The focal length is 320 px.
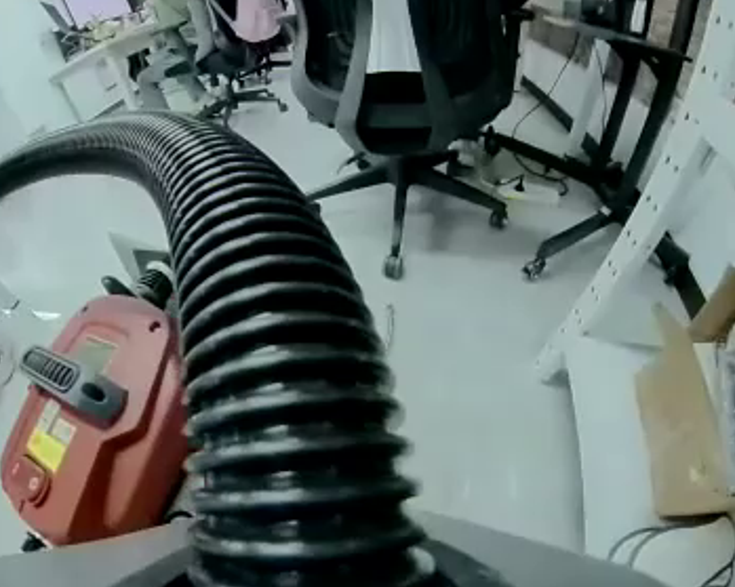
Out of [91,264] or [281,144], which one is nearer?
[91,264]

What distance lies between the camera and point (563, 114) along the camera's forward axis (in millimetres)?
1742

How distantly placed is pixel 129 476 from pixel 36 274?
170.2 centimetres

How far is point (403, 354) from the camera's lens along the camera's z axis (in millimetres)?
733

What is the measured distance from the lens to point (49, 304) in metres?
0.934

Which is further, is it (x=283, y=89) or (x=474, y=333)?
(x=283, y=89)

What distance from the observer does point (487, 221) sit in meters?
1.062

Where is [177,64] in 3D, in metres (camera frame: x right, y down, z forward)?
(-1.087, -1.467, 1.580)

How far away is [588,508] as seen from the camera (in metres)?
0.374

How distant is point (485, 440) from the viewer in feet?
1.949

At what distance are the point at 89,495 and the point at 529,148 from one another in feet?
5.160

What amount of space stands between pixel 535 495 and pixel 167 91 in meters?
2.870

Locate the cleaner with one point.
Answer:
(89,413)

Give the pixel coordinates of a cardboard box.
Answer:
(691, 421)

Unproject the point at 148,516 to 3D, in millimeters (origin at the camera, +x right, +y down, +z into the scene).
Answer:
(-189, 193, 196)

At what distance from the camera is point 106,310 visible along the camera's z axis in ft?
0.886

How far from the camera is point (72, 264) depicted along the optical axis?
3.596 ft

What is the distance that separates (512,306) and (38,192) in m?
3.518

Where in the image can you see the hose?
[262,352]

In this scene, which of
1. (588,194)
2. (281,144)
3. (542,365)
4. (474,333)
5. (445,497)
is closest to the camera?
(445,497)
